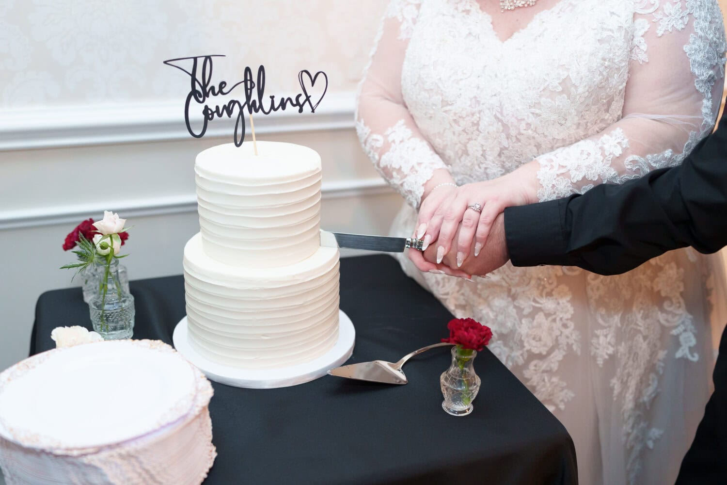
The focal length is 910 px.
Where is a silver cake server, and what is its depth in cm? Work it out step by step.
Location: (380, 368)
Edge pixels: (329, 374), (450, 345)
Span in pixels = sqrt((450 - 329)^2 + (374 - 345)^2) = 124 px
Actual span ≈ 16.4 cm
Depth = focal length * actual span / span in pixels = 910 * 16.4 / 124 = 120.4 cm
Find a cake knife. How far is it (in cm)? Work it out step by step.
Location: (369, 242)
Edge pixels: (321, 238), (423, 245)
Span in pixels = sqrt((423 - 321)^2 + (245 - 238)^2) = 102 px
Actual span ≈ 14.2 cm
Depth = focal length * actual span / span in pixels = 910 * 14.2 / 102 = 126.7 cm
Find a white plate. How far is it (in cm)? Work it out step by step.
Location: (271, 374)
Edge pixels: (182, 355), (350, 356)
Span in pixels = sqrt((350 - 182)^2 + (356 - 355)^2) = 168 px
Actual span ≈ 22.1 cm
Depth = focal length * actual span / span in pixels = 910 * 22.1 / 168 = 119.7 cm
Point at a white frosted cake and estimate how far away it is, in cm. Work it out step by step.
Location: (260, 259)
Edge pixels: (258, 142), (264, 366)
Span in pixels = sqrt((264 - 258)^2 + (366 - 142)^2) = 224 px
Actual span ≈ 29.0 cm
Depth = focal length * actual span / span in pixels = 910 * 29.0 / 224 = 117.8 cm
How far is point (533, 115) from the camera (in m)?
1.274
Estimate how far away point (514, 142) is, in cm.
130.8
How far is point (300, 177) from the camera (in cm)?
114.8
